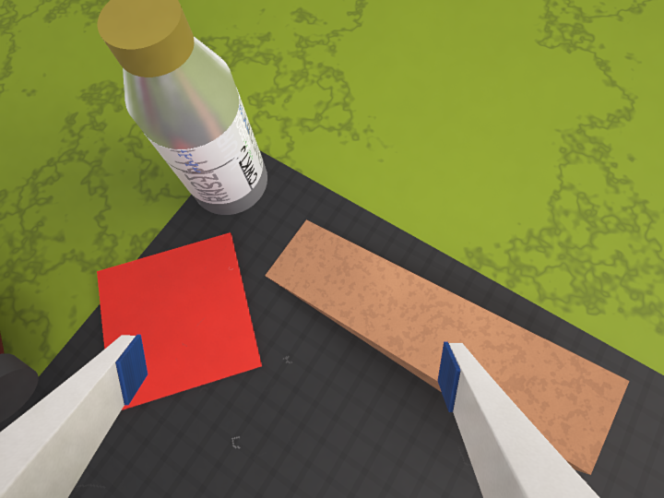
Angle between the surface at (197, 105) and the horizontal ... 65 deg
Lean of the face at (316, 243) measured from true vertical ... 77 deg
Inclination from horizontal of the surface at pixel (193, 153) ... 90 deg
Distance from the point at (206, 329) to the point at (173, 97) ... 4.7 inches
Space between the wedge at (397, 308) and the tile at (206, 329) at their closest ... 0.5 inches
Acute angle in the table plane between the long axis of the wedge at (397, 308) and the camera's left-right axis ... 34 deg
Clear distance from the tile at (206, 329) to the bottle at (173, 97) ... 0.5 inches
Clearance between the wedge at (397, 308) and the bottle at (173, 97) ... 1.3 inches
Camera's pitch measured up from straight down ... 20 deg
